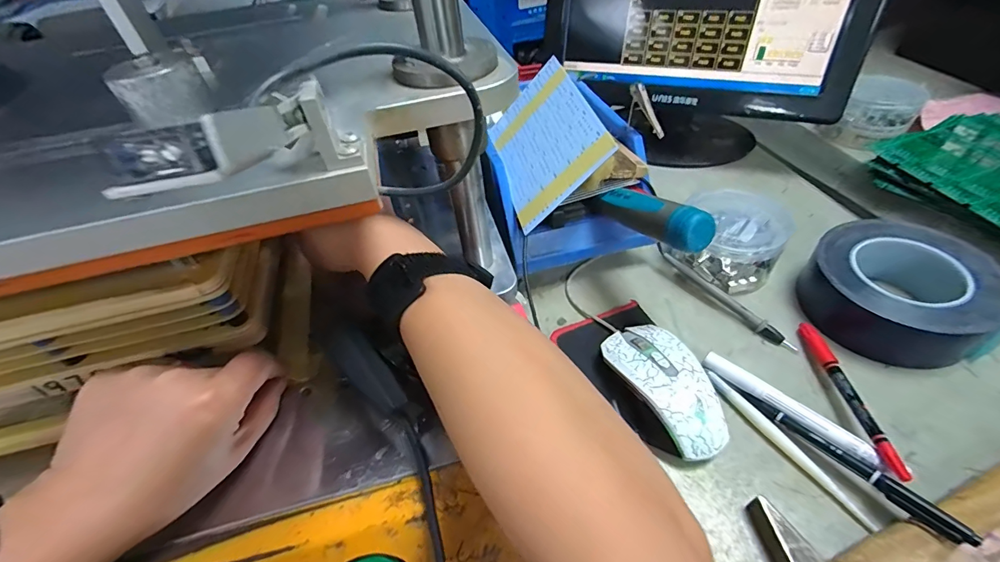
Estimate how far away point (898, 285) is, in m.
0.35
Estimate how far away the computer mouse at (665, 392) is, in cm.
34.0
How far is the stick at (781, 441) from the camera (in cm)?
31.5
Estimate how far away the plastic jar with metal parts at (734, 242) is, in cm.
43.9
